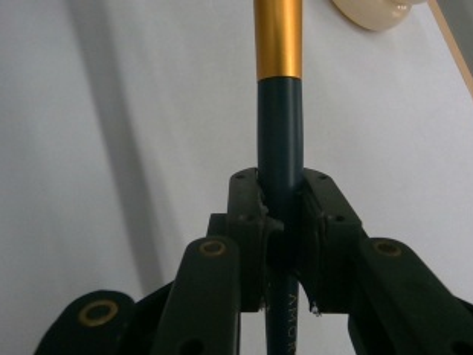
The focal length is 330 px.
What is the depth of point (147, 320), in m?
0.063
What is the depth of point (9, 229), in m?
0.117
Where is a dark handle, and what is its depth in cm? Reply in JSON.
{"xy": [279, 130], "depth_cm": 8.0}
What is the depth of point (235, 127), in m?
0.184
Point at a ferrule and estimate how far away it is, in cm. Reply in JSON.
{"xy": [278, 38], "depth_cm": 7.8}
